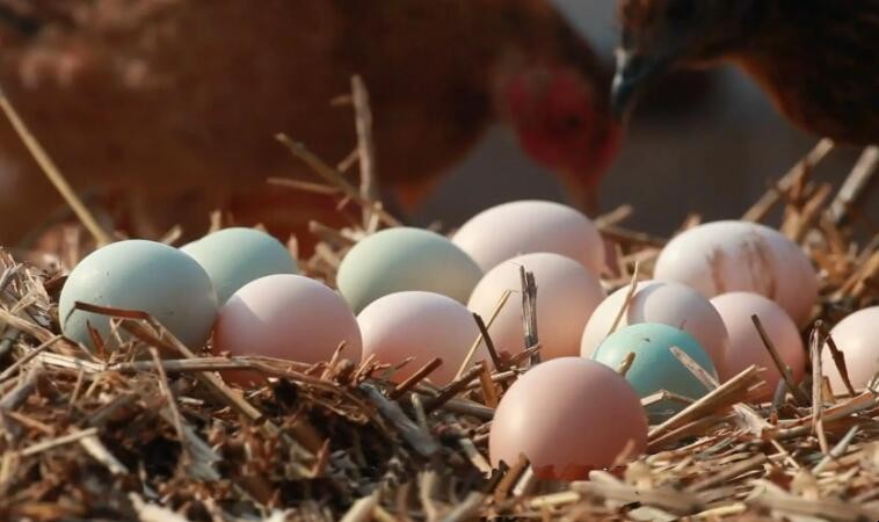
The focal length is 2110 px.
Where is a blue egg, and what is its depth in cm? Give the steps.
Location: (656, 363)
Edges: (609, 335), (705, 393)
Apparent span = sqrt((705 - 609)^2 + (393 - 335)^2) = 112 px
True span: about 3.6 cm
Distance from the camera = focal length * true span / apparent span = 2110 * 3.6 / 112 = 67.8 cm
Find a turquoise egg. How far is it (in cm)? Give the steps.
Location: (139, 291)
Edges: (62, 289), (216, 294)
Apparent span = sqrt((216 - 62)^2 + (294 - 289)^2) = 154 px
True span: about 4.8 cm
Distance from the camera = focal length * true span / apparent span = 2110 * 4.8 / 154 = 65.8 cm
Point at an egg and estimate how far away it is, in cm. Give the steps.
Location: (742, 265)
Edges: (665, 247), (816, 282)
Apparent span = sqrt((816 - 665)^2 + (282 - 247)^2) = 155 px
True span: about 5.8 cm
Distance from the camera = focal length * true span / apparent span = 2110 * 5.8 / 155 = 79.0 cm
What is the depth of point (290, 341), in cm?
65.6
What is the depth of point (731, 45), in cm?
101.7
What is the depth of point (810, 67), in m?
0.988
